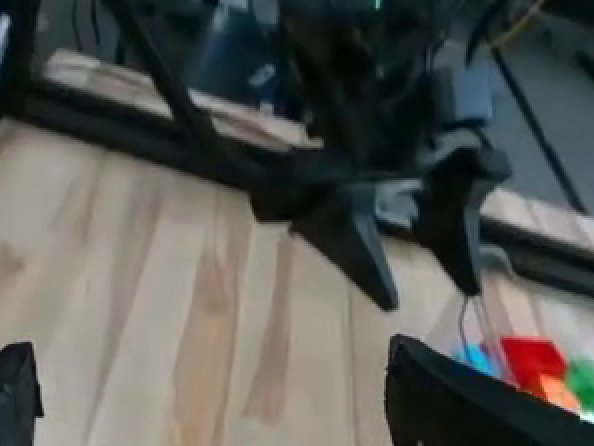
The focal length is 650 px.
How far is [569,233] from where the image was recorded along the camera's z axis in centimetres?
84.0

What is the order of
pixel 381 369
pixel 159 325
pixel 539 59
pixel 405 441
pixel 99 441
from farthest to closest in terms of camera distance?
pixel 539 59
pixel 381 369
pixel 159 325
pixel 99 441
pixel 405 441

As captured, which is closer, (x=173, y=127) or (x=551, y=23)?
(x=173, y=127)

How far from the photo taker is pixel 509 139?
3.31m

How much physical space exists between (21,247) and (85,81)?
279 millimetres

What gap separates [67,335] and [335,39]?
10.63 inches

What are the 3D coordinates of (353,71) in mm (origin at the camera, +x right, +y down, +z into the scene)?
(31, -91, 418)

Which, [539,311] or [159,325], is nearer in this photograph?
[159,325]

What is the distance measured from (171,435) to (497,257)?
43.9cm

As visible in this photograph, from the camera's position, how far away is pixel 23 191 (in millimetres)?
560

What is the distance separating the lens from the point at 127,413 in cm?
42.4

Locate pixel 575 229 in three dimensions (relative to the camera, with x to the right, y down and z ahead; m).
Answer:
(0.321, 0.010, 0.856)

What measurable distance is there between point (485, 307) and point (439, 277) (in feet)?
0.17

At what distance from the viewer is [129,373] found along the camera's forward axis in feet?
1.48

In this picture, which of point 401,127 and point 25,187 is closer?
point 401,127

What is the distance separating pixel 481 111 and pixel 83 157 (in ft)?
1.26

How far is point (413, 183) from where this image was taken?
0.45 metres

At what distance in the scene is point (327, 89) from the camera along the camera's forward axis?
1.432 feet

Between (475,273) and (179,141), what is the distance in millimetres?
352

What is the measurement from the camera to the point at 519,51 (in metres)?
4.36

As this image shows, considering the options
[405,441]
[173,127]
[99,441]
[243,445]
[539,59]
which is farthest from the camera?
[539,59]

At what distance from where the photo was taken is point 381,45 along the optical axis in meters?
0.41

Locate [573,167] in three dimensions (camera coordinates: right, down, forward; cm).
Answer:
(119.3, -23.8, 323.0)
